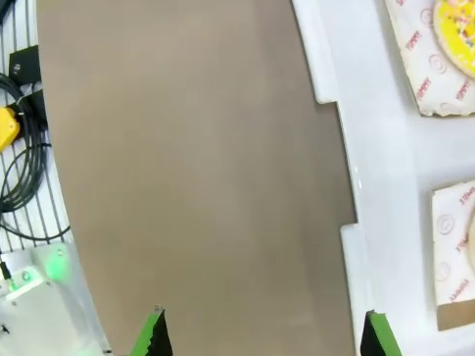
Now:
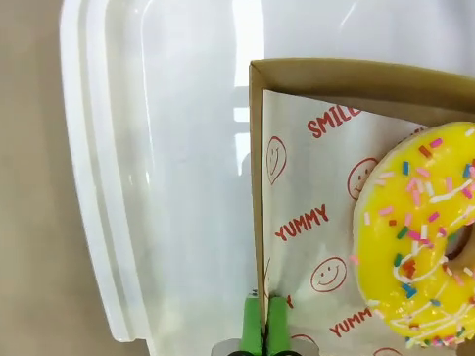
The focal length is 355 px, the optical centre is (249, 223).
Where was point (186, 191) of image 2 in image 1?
[348, 22]
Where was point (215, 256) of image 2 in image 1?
[368, 55]
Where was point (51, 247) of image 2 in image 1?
[255, 75]
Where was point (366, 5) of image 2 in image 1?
out of view
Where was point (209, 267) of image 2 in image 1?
[365, 62]
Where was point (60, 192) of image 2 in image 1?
[264, 39]
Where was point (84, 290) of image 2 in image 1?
[280, 101]
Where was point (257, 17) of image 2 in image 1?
out of view
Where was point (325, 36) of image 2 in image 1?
out of view
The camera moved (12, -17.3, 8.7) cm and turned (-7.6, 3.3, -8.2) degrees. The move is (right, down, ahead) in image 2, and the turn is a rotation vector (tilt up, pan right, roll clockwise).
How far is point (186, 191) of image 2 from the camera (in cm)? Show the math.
Match in image 1: (348, 22)
Lens distortion: too large to triangulate
Estimated depth ≈ 14.9 cm
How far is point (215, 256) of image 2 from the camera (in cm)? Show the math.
Match in image 1: (368, 55)
Lens distortion: too large to triangulate
Estimated depth ≈ 15.9 cm
